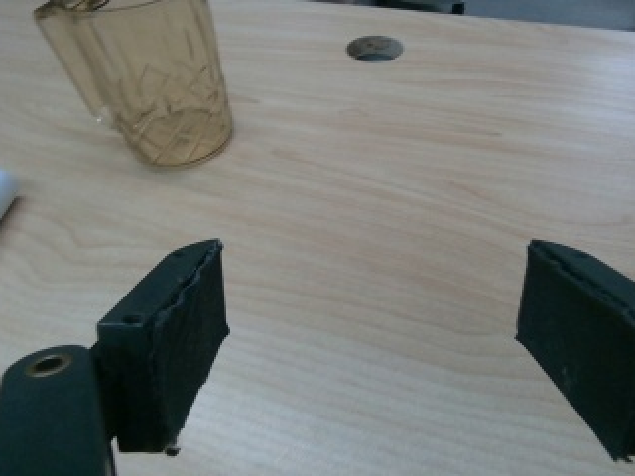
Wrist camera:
Tell me the distance between the camera and point 348,318. In cm, please. No need to be exact. 20 centimeters or so.
Tell me the distance between the camera and point 320,445. In cm, please. No need to be exact. 17 centimeters or so.
Tell me the distance between the camera and point 237,143. In cm, please. No need to be exact. 30 centimeters or so.
Tell me the distance between the camera and point 264,443. In cm, please. No need to be exact. 17 centimeters or so.
Tell me the distance between the camera and point 330,229. In cm, please. No need to be exact. 24 centimeters or so.
Tell me the distance between the camera and point 594,92. In cm, please. No need to be exact. 31 centimeters or so.
Point 262,455 — depth (cm)? No need to be exact. 17 centimeters, roughly.
